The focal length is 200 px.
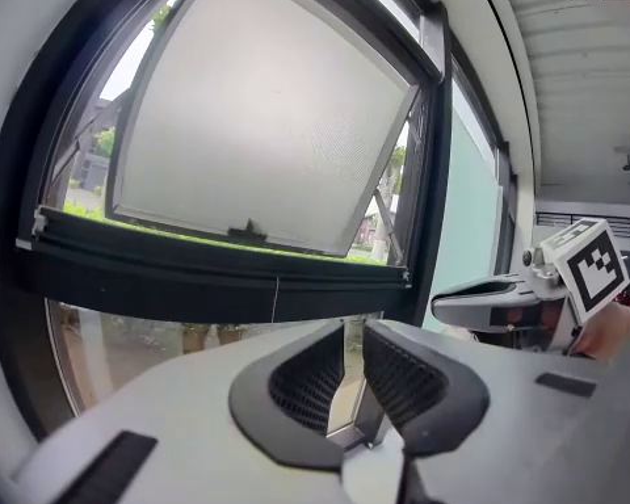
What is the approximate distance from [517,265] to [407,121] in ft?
8.957

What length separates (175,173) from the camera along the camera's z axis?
470 millimetres

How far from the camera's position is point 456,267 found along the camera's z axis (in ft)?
3.328

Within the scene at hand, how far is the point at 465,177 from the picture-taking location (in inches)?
35.84

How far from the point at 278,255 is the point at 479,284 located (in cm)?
30.0

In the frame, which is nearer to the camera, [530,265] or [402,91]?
[530,265]

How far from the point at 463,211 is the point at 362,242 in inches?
29.25

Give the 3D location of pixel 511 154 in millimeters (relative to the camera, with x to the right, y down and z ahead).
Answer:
(2277, -1114, 1464)

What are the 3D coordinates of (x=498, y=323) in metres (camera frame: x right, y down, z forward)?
(0.160, 0.071, 0.131)

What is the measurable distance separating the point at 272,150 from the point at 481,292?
1.949 feet

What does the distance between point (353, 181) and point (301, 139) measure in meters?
0.256

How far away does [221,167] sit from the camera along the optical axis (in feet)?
1.676

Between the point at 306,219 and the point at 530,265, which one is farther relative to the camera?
the point at 306,219

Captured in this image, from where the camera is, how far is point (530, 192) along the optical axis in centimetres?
167.7

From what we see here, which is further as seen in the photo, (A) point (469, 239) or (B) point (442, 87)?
(A) point (469, 239)

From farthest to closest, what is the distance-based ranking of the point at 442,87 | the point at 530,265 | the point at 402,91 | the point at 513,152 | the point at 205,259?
1. the point at 513,152
2. the point at 402,91
3. the point at 442,87
4. the point at 205,259
5. the point at 530,265

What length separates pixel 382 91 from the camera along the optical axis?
56.0cm

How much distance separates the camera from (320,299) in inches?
16.19

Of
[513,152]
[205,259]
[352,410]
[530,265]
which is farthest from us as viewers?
[513,152]

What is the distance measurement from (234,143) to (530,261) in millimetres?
653

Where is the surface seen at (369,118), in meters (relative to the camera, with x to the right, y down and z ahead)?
(0.183, -0.481, 0.601)

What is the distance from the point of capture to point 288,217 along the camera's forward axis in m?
0.669

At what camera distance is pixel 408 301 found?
574mm
